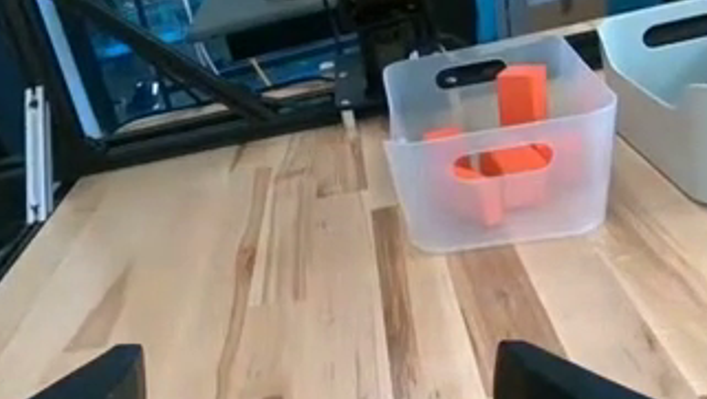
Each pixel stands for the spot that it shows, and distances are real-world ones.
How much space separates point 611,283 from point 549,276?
0.112ft

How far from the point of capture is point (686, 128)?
467 mm

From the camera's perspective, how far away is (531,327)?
39.7cm

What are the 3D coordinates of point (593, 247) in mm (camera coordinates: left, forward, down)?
(-145, 458, 31)

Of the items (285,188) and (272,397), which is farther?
(285,188)

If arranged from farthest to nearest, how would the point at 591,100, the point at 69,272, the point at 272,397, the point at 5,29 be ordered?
the point at 5,29 > the point at 69,272 > the point at 591,100 > the point at 272,397

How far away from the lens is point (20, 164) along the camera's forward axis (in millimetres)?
789

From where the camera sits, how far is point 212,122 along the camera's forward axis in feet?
2.661

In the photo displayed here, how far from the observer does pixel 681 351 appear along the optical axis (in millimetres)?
361

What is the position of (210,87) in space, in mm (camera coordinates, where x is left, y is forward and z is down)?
(152, 747, -118)

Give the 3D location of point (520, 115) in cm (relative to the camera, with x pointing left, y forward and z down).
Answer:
(-12.8, 58.5, -6.4)

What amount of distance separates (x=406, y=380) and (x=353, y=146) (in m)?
0.355

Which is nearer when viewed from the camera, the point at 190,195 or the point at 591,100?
the point at 591,100

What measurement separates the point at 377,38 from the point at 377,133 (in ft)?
0.299

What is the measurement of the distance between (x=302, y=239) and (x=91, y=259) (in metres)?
0.187

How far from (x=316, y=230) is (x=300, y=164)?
0.478ft

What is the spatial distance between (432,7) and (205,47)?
1.684 ft

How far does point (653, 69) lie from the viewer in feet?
2.030

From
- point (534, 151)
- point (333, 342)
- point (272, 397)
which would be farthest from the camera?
point (534, 151)

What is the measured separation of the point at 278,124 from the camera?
0.768 metres

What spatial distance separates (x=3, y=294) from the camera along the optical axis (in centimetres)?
54.7

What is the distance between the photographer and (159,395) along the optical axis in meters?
0.393

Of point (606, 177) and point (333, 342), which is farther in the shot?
point (606, 177)
